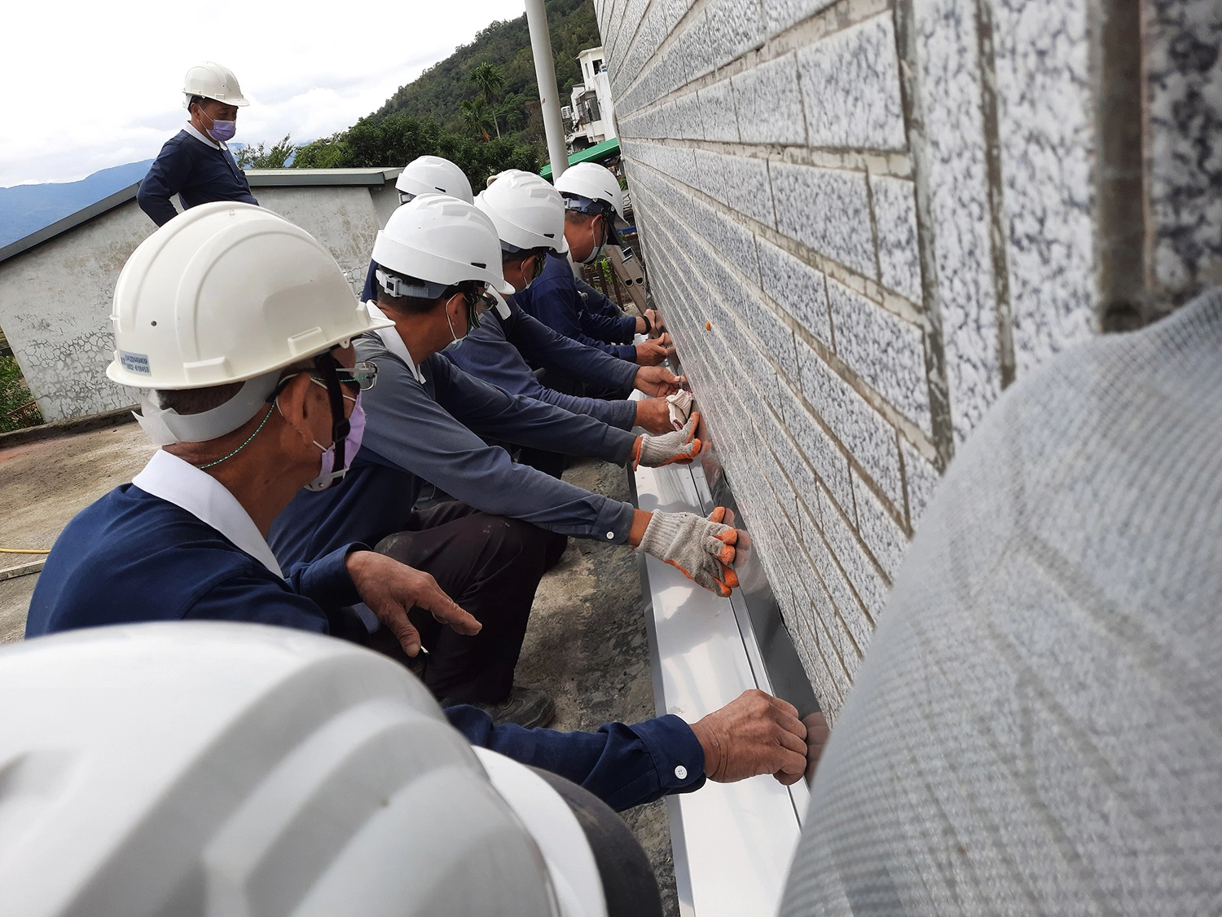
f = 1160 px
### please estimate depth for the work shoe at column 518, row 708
185.2 centimetres.

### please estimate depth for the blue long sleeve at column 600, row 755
122.1 centimetres.

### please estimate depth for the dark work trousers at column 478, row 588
185.2 centimetres.

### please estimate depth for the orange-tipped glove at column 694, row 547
170.3 centimetres.

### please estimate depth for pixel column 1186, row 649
52.4 centimetres.

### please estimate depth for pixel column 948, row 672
57.7 centimetres.

